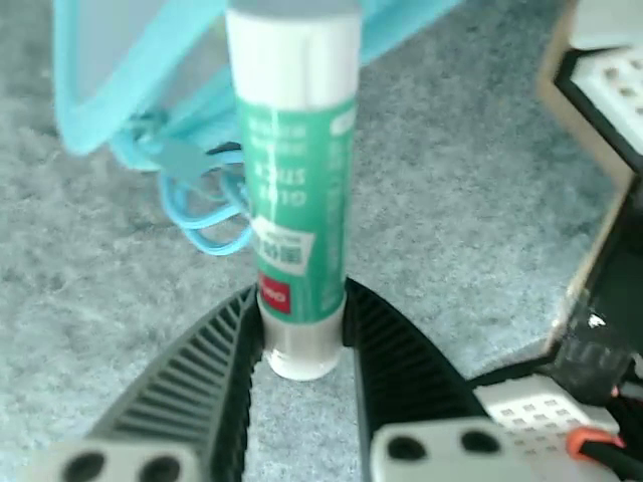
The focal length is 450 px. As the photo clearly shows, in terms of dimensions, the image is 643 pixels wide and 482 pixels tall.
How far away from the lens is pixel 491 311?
0.23 metres

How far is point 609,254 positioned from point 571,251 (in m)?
0.02

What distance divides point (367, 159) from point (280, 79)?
0.14 meters

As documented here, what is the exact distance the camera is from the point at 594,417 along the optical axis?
23.0 centimetres

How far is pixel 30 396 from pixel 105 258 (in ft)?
0.35

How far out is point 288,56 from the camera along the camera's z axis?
0.07m

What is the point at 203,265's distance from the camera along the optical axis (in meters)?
0.23

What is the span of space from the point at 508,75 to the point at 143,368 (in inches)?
9.18

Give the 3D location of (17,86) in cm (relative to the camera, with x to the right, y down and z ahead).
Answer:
(-13.7, -7.1, 20.6)

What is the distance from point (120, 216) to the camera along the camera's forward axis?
223 mm

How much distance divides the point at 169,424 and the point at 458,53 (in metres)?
0.18

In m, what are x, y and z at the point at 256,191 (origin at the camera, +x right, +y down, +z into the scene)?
(-0.012, -0.010, 0.088)

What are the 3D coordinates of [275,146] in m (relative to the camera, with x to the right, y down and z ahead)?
(-0.008, -0.017, 0.078)

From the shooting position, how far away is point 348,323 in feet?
0.39

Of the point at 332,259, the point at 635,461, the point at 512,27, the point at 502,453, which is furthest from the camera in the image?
the point at 635,461

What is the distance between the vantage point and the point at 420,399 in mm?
86

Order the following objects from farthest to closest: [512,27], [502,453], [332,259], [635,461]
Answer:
[635,461] > [512,27] > [332,259] > [502,453]

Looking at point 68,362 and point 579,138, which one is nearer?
point 579,138

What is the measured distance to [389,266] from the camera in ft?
0.73

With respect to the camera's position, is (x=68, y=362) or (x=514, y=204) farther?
(x=68, y=362)

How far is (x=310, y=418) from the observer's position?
255 millimetres

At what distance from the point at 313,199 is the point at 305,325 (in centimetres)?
3.9

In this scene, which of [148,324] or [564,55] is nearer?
[564,55]
